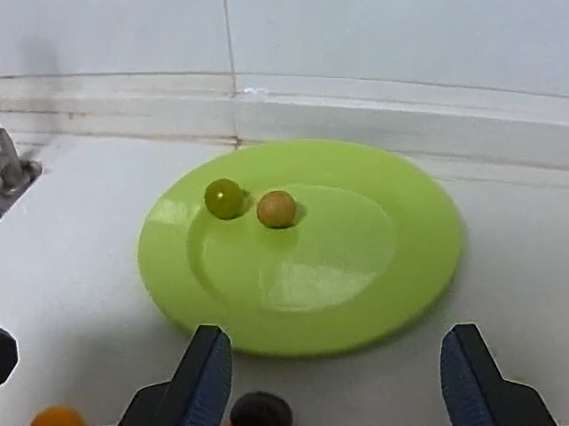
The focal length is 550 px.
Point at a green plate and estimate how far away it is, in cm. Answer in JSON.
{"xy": [400, 291], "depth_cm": 32.6}
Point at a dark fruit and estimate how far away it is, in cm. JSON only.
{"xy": [260, 417], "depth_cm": 24.7}
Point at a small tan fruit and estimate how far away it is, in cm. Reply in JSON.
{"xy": [277, 209], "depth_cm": 38.5}
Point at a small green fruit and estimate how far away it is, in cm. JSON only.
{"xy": [224, 198], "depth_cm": 39.2}
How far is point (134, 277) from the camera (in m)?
0.359
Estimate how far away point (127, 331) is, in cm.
31.9
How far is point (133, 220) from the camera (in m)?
0.411
